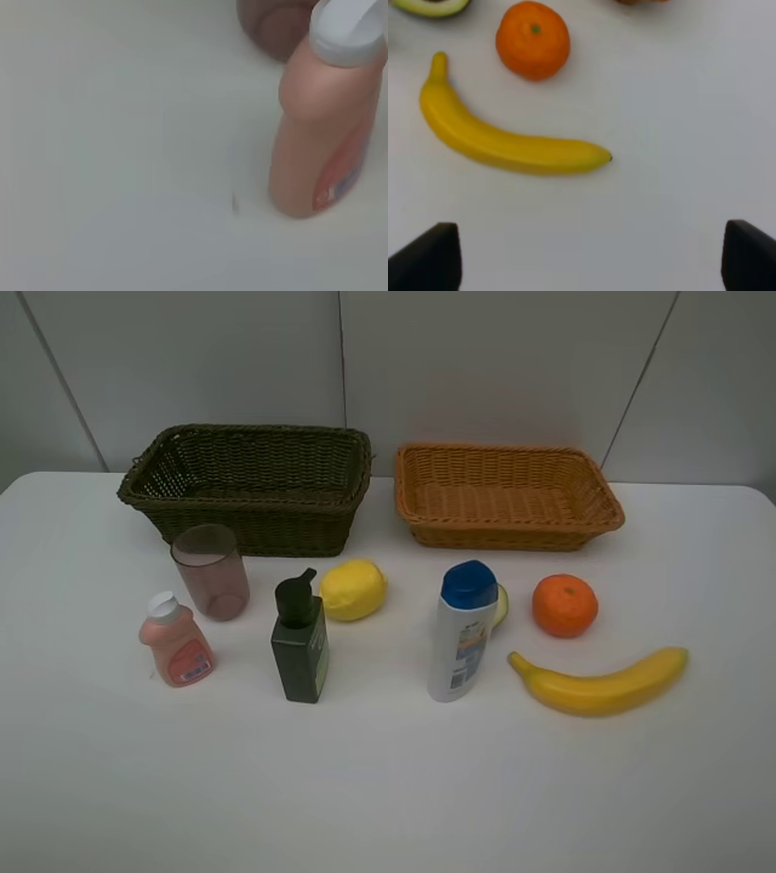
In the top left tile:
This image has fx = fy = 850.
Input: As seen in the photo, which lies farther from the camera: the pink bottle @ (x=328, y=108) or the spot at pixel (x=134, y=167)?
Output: spot at pixel (x=134, y=167)
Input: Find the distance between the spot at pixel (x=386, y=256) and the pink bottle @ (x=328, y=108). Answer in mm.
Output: 78
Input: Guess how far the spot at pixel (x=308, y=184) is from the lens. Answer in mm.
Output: 337
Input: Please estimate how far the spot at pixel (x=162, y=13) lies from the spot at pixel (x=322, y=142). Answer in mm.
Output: 137
